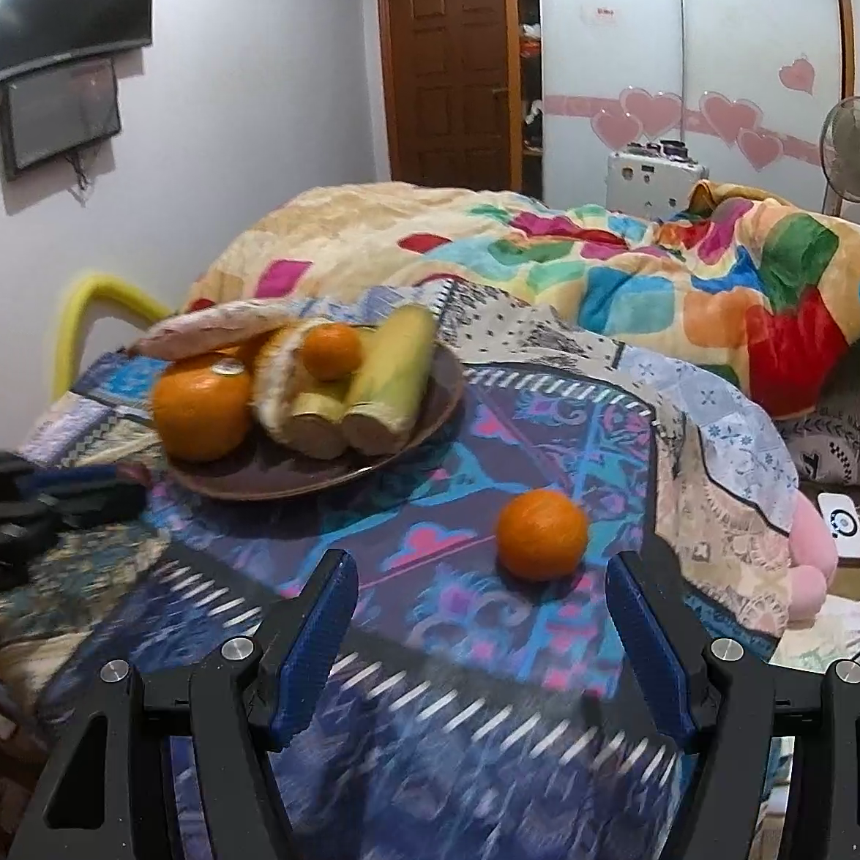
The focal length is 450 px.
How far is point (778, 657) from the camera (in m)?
0.287
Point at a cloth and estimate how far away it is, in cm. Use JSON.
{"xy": [418, 518], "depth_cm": 20.7}
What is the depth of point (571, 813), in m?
0.104
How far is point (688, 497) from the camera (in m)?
0.347
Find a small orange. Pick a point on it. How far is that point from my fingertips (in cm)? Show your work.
Where the fingertips would meet: at (482, 574), depth: about 12.9 cm
Small orange: at (542, 533), depth: about 16.5 cm
Ahead = object depth - fingertip depth = 16.5 - 12.9 = 3.6 cm
Right of the fingertips: about 2.3 cm
Down from the fingertips: about -0.5 cm
Total distance = sqrt(ahead^2 + right^2 + down^2) = sqrt(3.6^2 + 2.3^2 + (-0.5)^2) = 4.3 cm
